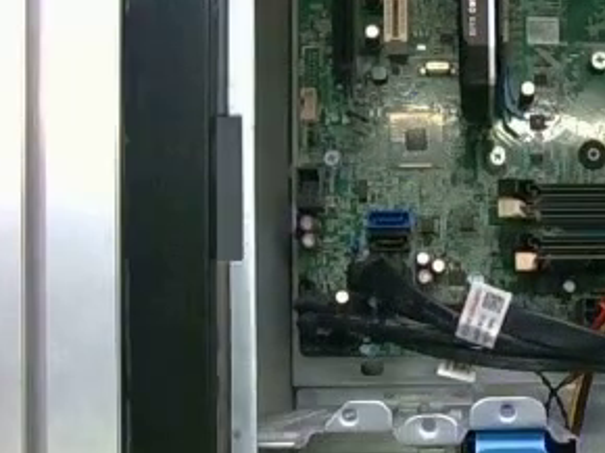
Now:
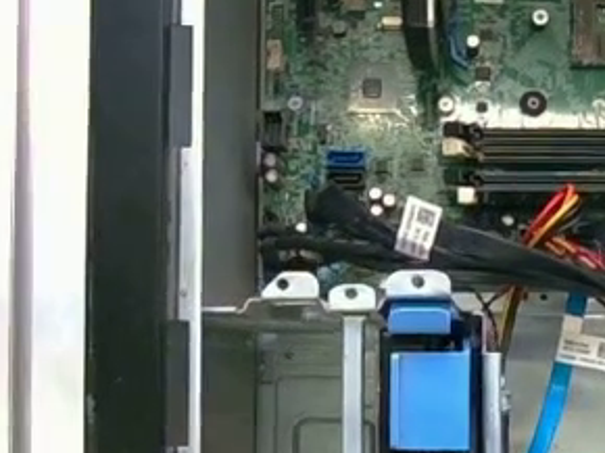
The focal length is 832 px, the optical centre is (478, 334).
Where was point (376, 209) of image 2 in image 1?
[424, 276]
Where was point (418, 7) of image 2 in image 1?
[477, 62]
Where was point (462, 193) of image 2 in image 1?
[520, 258]
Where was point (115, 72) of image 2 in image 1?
[153, 175]
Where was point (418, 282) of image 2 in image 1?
[507, 412]
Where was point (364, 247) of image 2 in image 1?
[420, 331]
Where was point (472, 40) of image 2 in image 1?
[527, 87]
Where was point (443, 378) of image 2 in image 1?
out of view
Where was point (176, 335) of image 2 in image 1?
out of view
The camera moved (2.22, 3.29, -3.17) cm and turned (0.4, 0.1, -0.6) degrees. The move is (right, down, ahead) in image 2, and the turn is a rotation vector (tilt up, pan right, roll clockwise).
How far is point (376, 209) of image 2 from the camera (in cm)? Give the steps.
In image 1: (424, 276)
Lens distortion: small
Corrected for the turn = (424, 276) rotated by (-0.4, -0.1, 0.6) degrees = (423, 281)
Disparity in y = 281 - 209 = 72 px
Pixels from centre = 281 - 334 = -53 px
Depth = (focal length * move down - pixels from centre * move ahead) / disparity = (832 * 3.29 - (-53) * (-3.17)) / 72 = (2737.28 - 168.01) / 72 = 2569.27 / 72 = 35.7 cm
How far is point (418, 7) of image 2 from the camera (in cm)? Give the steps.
In image 1: (477, 62)
Lens distortion: small
Corrected for the turn = (477, 62) rotated by (-0.4, -0.1, 0.6) degrees = (478, 68)
Disparity in y = 68 - 7 = 61 px
Pixels from centre = 68 - 334 = -266 px
Depth = (focal length * move down - pixels from centre * move ahead) / disparity = (832 * 3.29 - (-266) * (-3.17)) / 61 = (2737.28 - 843.22) / 61 = 1894.06 / 61 = 31.1 cm
